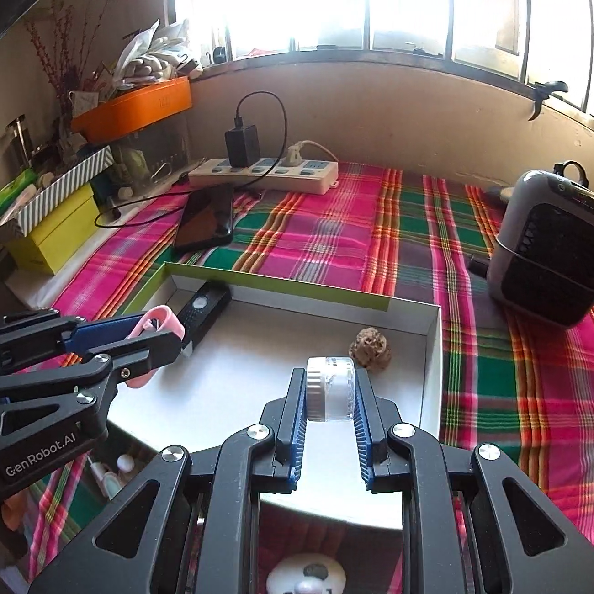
Question: will need to grip the white ribbed cap at (331, 388), how wide is it
Answer: My estimate is 1.9 centimetres.

Question: Of the two, the white ribbed cap at (331, 388) and the orange tray at (132, 109), which one is farther back?
Answer: The orange tray is farther.

